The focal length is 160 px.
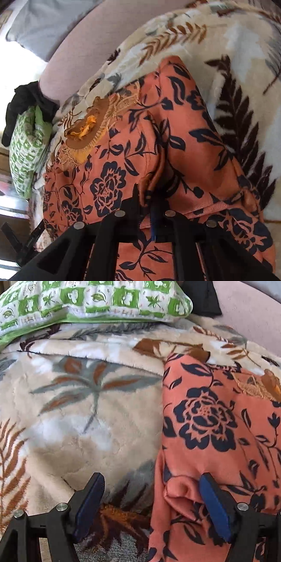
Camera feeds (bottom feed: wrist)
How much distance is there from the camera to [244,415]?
16.3cm

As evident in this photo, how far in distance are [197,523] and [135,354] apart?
0.22 metres

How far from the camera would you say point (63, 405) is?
0.17m

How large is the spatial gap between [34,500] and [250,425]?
24.0cm

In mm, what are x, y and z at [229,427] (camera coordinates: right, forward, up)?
(84, 135, -5)

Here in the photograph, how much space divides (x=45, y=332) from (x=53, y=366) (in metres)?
0.14

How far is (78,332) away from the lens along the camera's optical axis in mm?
265

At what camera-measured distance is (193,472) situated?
11.3cm

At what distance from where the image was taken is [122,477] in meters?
0.13

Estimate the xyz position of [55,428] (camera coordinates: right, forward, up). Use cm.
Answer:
(-9.1, 15.6, -0.6)

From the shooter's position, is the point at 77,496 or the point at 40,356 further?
the point at 40,356

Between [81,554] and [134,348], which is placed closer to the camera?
[81,554]

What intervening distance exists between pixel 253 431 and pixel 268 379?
6.25 inches

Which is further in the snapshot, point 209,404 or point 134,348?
point 134,348

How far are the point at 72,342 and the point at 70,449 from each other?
19.3cm

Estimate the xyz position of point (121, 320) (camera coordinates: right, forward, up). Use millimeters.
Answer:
(-41, 274, 203)

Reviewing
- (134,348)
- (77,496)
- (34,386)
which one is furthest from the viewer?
(134,348)

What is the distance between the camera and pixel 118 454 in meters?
0.15

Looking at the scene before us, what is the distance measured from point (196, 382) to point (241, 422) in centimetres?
6.7

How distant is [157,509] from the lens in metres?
0.11

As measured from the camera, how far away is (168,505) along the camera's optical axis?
0.363ft

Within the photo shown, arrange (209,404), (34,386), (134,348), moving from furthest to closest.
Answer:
(134,348)
(34,386)
(209,404)

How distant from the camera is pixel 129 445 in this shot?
153mm
